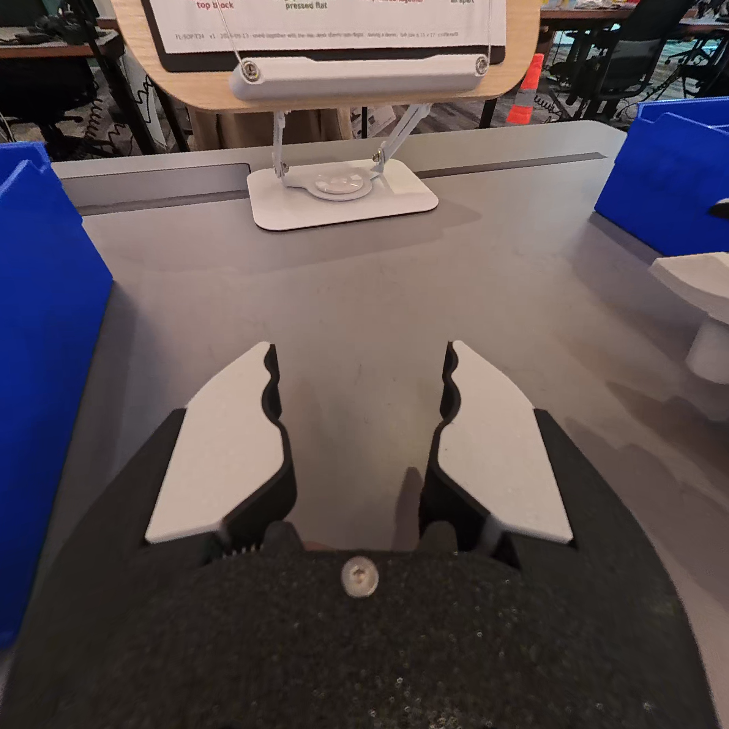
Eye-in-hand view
What's the camera depth reading for the grey table seen at column 355, row 300? No need to be exact. Tell me briefly.
Roughly 0.27m from the viewpoint.
What distance separates the spot at pixel column 156, row 156 from the camera? No need to be exact. Tell me briefly.
The depth is 0.46m.
Which is at less depth: the spot at pixel column 324, row 355 or the spot at pixel column 646, row 67? Tell me briefly.
That's the spot at pixel column 324, row 355.
Distance between the spot at pixel column 324, row 355 and the grey table seen at column 355, row 300 please
No need to be exact. Tell me briefly.
About 0.07m, straight-line.
How much distance lies between the spot at pixel column 646, row 67 and the spot at pixel column 83, row 452, point to point? No need to be exact. Tell me briefly.
roughly 3.51m
Determine the distance from the spot at pixel column 272, row 279 to the spot at pixel column 414, row 73. No need to be exact. Tell me briefly.
0.20m or so.
